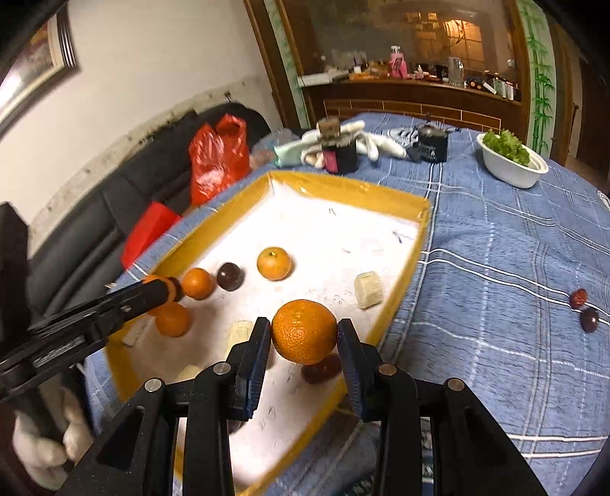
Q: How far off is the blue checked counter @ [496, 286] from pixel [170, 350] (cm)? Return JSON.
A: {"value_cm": 32.2}
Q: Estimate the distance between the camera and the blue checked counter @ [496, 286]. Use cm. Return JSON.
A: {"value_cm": 16.2}
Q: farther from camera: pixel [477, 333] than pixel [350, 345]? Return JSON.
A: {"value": true}
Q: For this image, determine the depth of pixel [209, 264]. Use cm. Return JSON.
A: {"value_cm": 26.8}
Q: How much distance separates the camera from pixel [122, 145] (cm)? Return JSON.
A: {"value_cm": 85.1}
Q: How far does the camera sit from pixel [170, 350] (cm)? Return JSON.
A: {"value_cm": 19.7}
